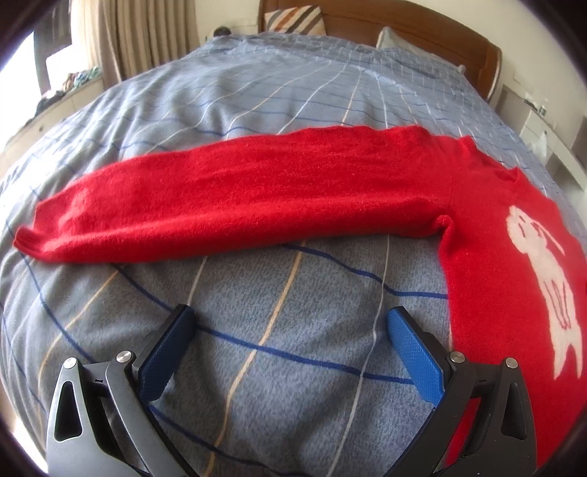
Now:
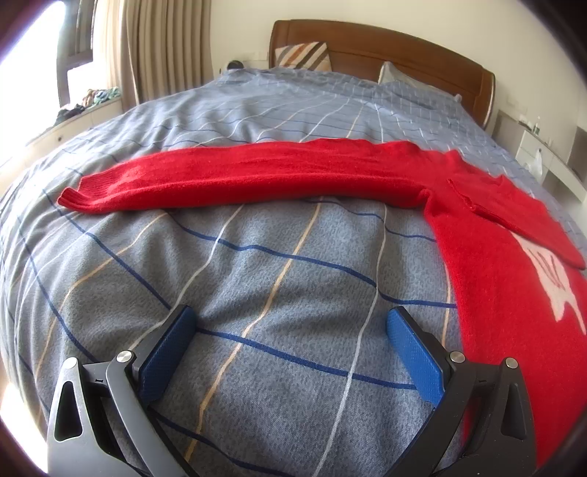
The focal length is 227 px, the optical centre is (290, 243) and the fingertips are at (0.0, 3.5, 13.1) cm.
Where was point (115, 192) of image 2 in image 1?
[63, 233]
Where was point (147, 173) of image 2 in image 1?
[93, 203]
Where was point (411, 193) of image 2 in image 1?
[425, 220]
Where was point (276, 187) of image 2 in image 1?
[241, 232]
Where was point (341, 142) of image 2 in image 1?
[335, 132]
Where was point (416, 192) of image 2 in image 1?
[431, 218]
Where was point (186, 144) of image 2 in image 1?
[140, 148]
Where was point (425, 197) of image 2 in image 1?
[442, 227]
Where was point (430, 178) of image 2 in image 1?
[446, 181]
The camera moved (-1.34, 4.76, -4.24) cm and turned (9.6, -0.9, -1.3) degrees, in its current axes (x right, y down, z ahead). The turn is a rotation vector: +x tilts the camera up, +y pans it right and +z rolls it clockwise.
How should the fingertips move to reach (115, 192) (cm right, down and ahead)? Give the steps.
Same point in image 1: (63, 233)
Lens distortion: too large to triangulate
Estimated depth ≈ 14.4 cm
Right of the camera ≈ -14.5 cm
Down from the camera ≈ -4.2 cm
Offset = (right, down, depth) - fingertips = (-14.5, -4.2, 14.4) - (0.0, 3.5, 13.1) = (-14.5, -7.7, 1.3) cm
Between the fingers? no
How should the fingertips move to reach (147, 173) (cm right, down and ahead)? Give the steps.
Same point in image 1: (93, 203)
Lens distortion: large, but it mostly cancels out here
Without the rotation = (93, 203) rotated by (-9.6, 0.9, 1.3) degrees = (103, 237)
Disparity in y = 237 - 173 = 64 px
Pixels from centre = 237 - 243 = -6 px
Depth = (focal length · move down - pixels from centre · move ahead) / disparity = (227 · 4.76 - (-6) · (-4.24)) / 64 = (1080.52 - 25.44) / 64 = 1055.08 / 64 = 16.5 cm
Right of the camera ≈ -12.6 cm
Down from the camera ≈ -6.1 cm
Offset = (right, down, depth) - fingertips = (-12.6, -6.1, 16.5) - (0.0, 3.5, 13.1) = (-12.6, -9.6, 3.4) cm
Between the fingers? no
